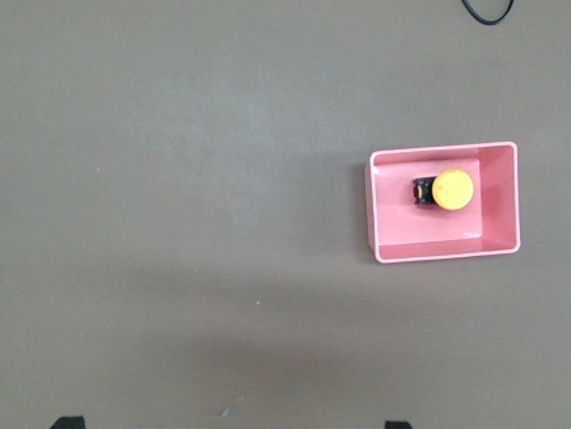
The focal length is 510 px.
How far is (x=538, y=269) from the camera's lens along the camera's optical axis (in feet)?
1.893

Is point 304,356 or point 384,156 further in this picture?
point 304,356

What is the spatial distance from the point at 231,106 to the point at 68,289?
0.271m

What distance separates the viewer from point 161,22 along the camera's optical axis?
551mm

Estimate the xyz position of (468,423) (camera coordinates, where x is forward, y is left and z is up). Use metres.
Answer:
(0.580, -0.214, -0.244)

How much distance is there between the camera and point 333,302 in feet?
1.870

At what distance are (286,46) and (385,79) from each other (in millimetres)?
113

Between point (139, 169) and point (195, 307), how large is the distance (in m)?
0.164

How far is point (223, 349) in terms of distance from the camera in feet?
1.860

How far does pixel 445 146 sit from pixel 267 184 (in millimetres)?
201

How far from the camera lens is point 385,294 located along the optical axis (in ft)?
1.876

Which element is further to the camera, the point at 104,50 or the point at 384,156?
the point at 104,50

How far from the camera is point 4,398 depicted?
559mm

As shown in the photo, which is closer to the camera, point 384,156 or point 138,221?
point 384,156

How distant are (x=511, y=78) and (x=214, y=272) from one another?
39.0 centimetres

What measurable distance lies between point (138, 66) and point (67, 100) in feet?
0.280

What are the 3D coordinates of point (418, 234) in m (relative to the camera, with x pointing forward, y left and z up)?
(0.568, -0.148, -0.022)

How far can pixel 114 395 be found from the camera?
1.850 ft

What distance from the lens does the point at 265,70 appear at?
1.828 feet

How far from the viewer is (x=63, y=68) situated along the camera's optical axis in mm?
548

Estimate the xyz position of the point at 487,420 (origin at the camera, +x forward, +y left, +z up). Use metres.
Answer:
(0.581, -0.237, -0.241)
